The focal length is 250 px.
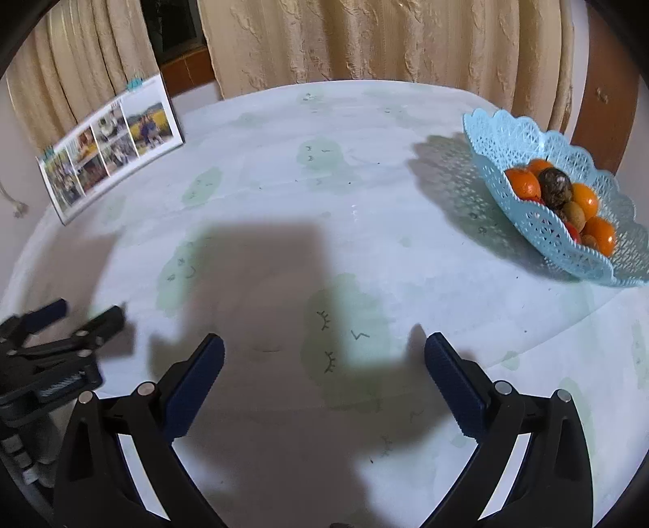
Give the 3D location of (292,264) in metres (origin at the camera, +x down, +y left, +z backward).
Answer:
(-0.001, 0.018, -0.151)

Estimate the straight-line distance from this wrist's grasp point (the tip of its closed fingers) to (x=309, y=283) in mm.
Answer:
30

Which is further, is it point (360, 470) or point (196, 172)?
point (196, 172)

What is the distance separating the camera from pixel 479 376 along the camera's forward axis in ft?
0.227

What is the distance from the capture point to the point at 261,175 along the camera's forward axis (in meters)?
0.219

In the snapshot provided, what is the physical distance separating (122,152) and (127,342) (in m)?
0.338

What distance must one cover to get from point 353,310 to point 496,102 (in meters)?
0.877

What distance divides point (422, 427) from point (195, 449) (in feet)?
0.367

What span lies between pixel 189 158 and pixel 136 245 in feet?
0.507

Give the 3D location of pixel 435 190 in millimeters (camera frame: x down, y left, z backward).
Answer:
(-61, -91, -180)

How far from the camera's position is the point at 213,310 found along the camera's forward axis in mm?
137

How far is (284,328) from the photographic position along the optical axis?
0.415 ft

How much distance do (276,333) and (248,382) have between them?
3.0cm

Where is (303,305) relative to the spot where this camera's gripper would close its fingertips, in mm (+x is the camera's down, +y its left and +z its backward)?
(-15, 11, -4)

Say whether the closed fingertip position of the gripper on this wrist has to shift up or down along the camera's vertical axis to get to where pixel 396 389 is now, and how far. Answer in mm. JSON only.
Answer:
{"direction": "down", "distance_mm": 20}

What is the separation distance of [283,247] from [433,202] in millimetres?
115

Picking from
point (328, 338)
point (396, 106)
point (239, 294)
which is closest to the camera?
point (328, 338)

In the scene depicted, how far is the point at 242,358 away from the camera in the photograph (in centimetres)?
11.9

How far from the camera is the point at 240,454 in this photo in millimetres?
89

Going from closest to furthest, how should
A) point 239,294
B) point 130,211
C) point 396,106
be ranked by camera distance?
point 239,294 → point 130,211 → point 396,106

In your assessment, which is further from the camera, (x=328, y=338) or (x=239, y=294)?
(x=239, y=294)

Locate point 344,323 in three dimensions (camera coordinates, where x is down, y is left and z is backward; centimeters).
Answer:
(2.9, -1.2, -12.4)

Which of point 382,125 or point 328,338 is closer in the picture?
point 328,338

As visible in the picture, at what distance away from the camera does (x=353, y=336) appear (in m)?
0.120

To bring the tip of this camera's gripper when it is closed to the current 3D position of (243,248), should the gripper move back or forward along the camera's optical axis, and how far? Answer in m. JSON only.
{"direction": "forward", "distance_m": 0.035}

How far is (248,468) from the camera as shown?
0.277 feet

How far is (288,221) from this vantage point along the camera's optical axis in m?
0.174
